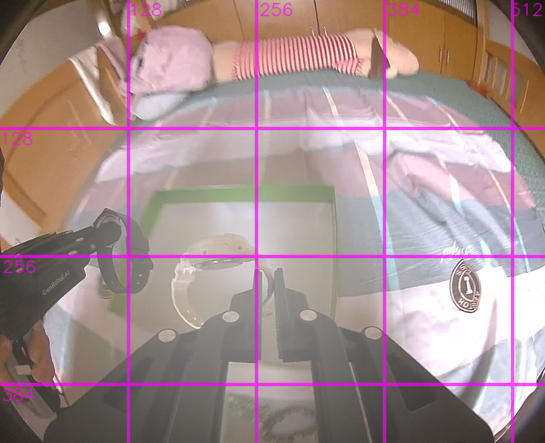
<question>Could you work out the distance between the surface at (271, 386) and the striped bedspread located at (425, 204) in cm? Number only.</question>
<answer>33.8</answer>
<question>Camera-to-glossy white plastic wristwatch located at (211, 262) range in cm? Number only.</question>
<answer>12.1</answer>
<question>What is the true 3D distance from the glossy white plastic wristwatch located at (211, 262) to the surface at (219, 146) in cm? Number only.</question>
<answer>40.9</answer>
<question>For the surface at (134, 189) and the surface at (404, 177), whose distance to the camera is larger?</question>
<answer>surface at (134, 189)</answer>
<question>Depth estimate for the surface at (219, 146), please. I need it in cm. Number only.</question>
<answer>46.5</answer>
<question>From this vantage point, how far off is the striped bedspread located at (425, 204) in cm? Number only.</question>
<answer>26.5</answer>
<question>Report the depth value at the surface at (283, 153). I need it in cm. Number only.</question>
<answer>40.6</answer>
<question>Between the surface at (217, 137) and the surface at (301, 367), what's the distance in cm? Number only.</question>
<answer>50.6</answer>
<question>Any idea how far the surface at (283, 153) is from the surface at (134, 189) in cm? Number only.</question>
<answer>37.4</answer>
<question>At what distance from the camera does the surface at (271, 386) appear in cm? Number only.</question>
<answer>19.1</answer>
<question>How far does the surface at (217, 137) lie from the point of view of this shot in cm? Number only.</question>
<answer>48.8</answer>
